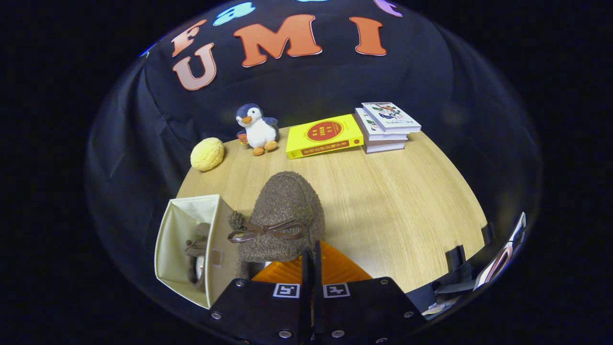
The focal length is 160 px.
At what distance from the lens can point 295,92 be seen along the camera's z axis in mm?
611

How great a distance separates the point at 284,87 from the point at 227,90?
0.30 m

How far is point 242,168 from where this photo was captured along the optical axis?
21.63 inches

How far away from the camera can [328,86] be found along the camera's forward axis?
1.899ft

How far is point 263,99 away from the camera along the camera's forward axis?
64.3cm

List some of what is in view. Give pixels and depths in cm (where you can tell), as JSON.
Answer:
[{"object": "yellow round plush", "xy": [207, 154], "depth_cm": 52.4}, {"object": "brown ribbon bow", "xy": [266, 230]}, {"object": "fuzzy brown shoe", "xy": [283, 215]}, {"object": "pom-pom", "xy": [236, 220]}, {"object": "cream fabric storage box", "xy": [184, 240], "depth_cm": 28.3}, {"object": "penguin toy", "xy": [257, 128], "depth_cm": 53.7}]

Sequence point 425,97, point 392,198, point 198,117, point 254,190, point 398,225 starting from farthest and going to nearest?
point 198,117 > point 425,97 > point 254,190 > point 392,198 > point 398,225

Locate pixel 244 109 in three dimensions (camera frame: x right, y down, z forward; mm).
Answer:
(-239, -288, 482)

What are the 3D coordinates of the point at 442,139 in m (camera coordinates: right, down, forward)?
(0.866, -0.299, 0.730)

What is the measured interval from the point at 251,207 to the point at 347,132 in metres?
0.41

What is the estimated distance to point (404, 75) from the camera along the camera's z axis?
0.48 meters

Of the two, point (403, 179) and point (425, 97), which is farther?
point (425, 97)

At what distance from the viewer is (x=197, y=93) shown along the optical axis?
1.852 feet

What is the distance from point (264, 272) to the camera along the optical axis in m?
0.09

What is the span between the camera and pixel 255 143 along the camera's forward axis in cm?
56.0

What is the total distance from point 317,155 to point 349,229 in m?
0.30

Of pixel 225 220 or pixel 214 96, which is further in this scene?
pixel 214 96

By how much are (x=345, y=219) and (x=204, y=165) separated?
1.879 feet
